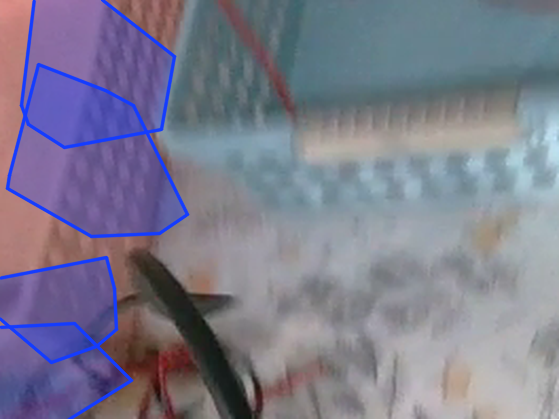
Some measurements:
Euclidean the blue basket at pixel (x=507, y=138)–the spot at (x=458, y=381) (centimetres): 10
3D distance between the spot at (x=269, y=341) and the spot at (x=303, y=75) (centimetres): 14
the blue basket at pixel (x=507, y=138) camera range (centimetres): 27
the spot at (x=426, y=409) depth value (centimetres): 32
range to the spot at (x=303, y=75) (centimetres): 42
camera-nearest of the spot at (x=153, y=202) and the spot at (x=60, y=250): spot at (x=60, y=250)
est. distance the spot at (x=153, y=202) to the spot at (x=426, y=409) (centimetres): 18
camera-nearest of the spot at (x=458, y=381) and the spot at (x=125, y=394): spot at (x=458, y=381)
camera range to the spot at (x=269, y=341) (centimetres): 36
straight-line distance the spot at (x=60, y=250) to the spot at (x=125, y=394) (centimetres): 8
